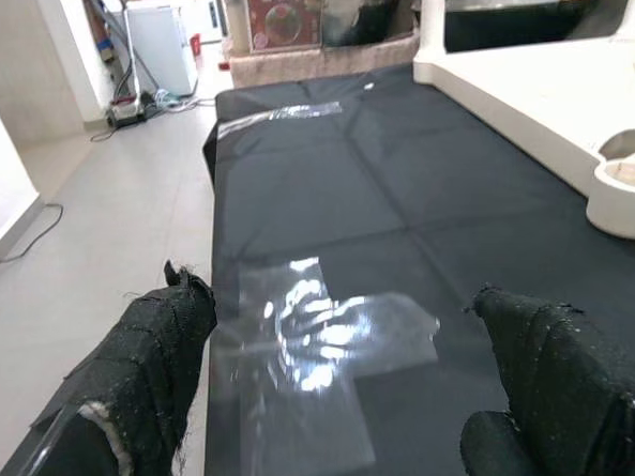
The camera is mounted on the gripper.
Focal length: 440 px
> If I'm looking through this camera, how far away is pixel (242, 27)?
114.5cm
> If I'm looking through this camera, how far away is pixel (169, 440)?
7.7cm
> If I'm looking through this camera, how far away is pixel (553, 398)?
7.4cm
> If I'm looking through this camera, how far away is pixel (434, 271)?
29.5cm
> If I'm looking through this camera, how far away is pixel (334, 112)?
62.4cm
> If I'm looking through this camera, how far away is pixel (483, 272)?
28.9cm
